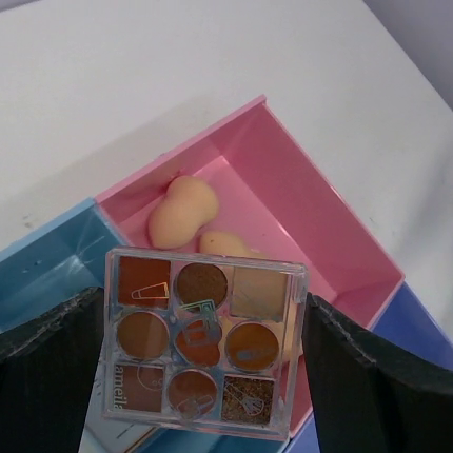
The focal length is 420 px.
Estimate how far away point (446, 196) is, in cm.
48.4
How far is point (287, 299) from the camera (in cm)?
14.5
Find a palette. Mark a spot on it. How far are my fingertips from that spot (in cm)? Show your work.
Where the fingertips would meet: pixel (202, 303), depth ≈ 14.9 cm
Palette: pixel (201, 331), depth ≈ 14.6 cm
Ahead = object depth − fingertip depth = 14.6 − 14.9 = -0.3 cm
Right of the fingertips ≈ 0.0 cm
Down from the fingertips ≈ 1.0 cm
Distance = √(ahead² + right² + down²) = √((-0.3)² + 0.0² + 1.0²) = 1.0 cm
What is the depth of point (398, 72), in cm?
52.5
